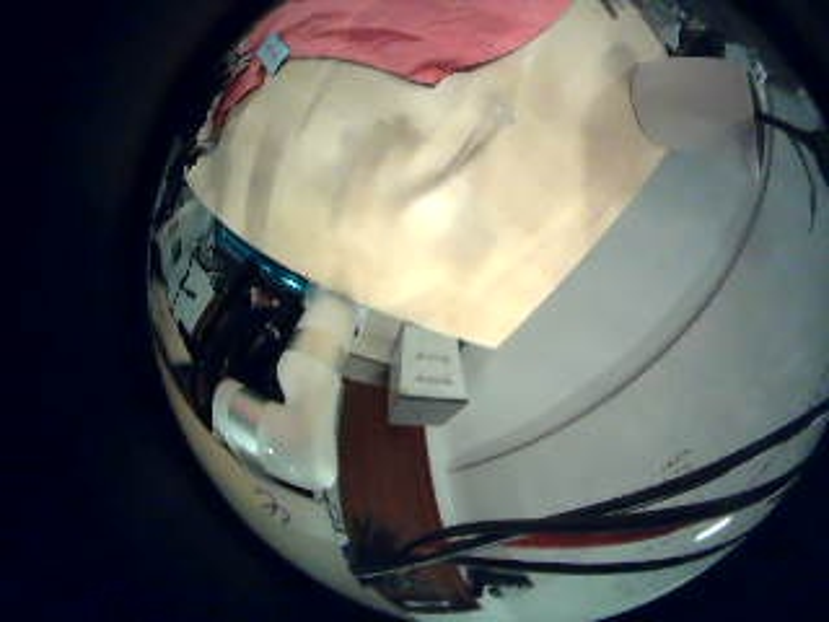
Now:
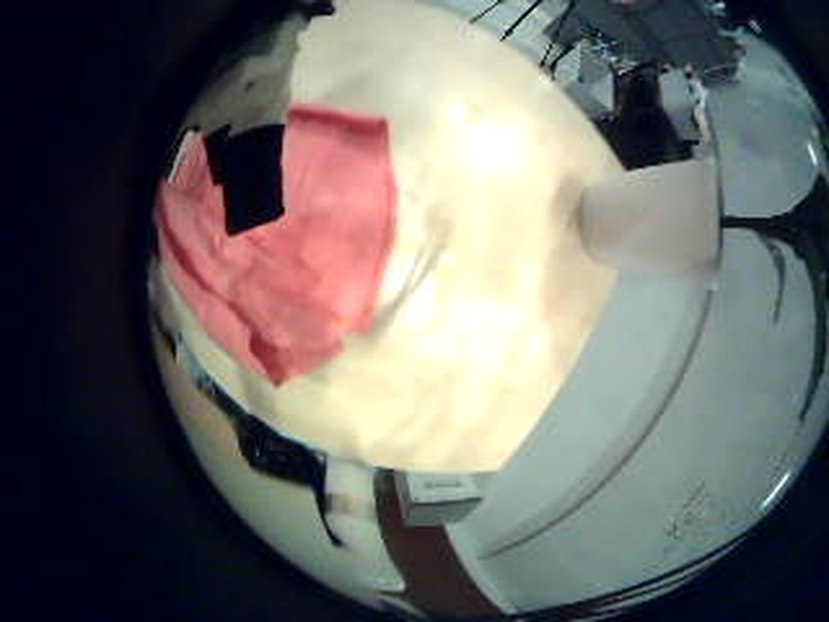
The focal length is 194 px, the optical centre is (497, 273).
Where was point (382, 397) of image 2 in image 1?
[397, 192]
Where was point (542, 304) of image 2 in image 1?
[588, 139]
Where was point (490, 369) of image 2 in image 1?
[523, 189]
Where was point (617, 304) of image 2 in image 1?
[651, 228]
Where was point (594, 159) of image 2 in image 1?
[649, 47]
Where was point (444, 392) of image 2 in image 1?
[467, 202]
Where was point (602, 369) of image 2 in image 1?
[621, 288]
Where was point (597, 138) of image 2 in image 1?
[652, 36]
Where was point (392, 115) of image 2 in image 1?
out of view
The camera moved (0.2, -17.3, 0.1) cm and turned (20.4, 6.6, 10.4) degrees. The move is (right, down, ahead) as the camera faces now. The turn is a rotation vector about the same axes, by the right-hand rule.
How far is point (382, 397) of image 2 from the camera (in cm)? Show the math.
Match in image 1: (397, 192)
Lens distortion: too large to triangulate
Depth by eye ≈ 22.0 cm
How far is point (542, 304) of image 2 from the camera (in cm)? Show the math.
Match in image 1: (588, 139)
Lens distortion: too large to triangulate
Depth by eye ≈ 30.8 cm
